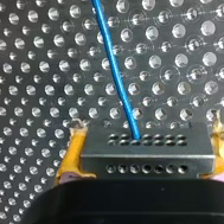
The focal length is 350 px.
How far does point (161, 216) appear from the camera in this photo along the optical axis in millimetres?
75

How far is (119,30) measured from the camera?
262 millimetres

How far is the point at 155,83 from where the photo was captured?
0.263 meters

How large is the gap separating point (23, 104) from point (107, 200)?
265 millimetres

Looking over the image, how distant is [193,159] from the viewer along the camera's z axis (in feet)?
0.370

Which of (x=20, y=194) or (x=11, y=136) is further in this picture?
(x=20, y=194)

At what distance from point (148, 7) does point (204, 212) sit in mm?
196

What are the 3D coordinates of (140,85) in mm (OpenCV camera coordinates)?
(22, -20, 269)

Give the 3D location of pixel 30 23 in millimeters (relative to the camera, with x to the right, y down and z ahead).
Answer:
(-65, -72, 297)

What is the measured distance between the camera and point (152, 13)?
0.808ft

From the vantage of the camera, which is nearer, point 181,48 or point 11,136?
point 181,48

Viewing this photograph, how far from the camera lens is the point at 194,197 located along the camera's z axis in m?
0.079

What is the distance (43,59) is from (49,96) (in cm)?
3.2

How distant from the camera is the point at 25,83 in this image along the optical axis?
1.054ft

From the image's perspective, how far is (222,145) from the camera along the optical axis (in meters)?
0.122

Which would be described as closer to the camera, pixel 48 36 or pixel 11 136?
pixel 48 36

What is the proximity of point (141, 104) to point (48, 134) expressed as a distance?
10.2 centimetres
